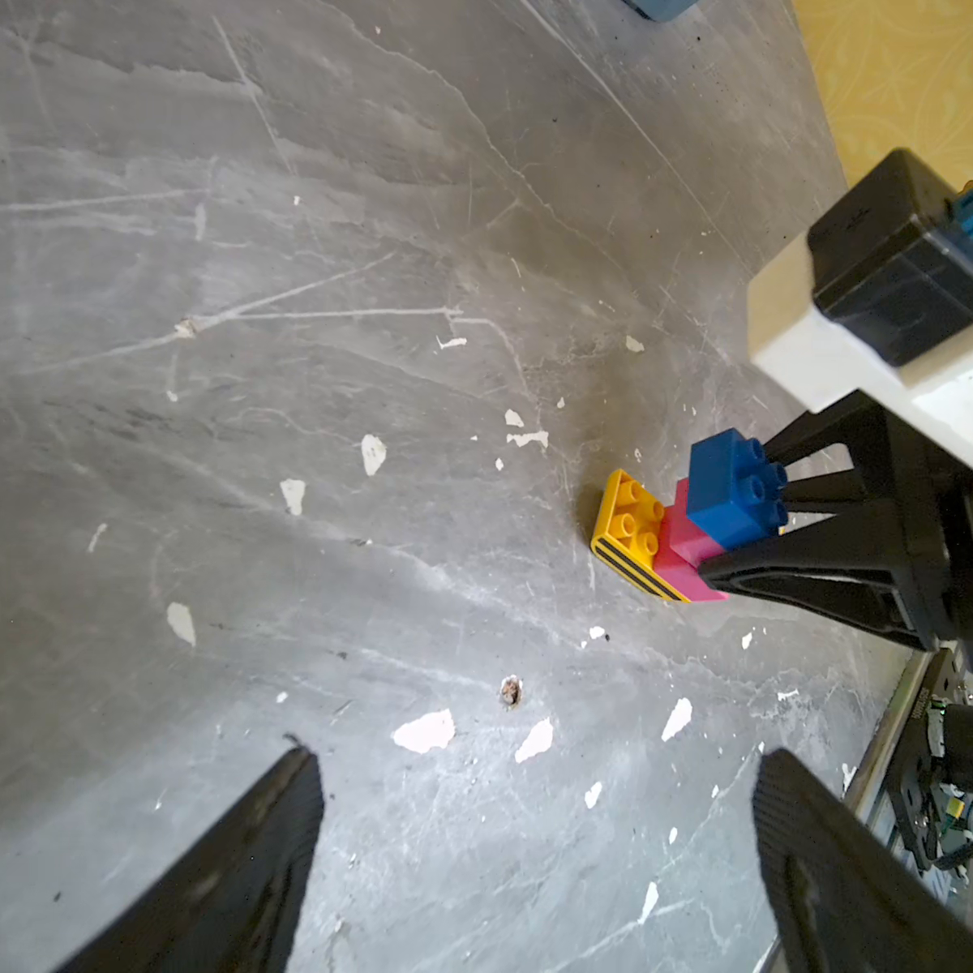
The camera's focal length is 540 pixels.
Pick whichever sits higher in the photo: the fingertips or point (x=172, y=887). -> The fingertips are higher in the photo.
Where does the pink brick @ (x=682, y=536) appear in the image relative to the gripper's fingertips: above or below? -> The pink brick @ (x=682, y=536) appears above the gripper's fingertips in the image.
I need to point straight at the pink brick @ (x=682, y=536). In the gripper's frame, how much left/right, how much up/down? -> You'd move 6.2 cm right and 3.4 cm down.
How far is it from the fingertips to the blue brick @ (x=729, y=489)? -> Something like 12.8 cm.
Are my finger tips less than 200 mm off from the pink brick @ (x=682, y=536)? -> Yep
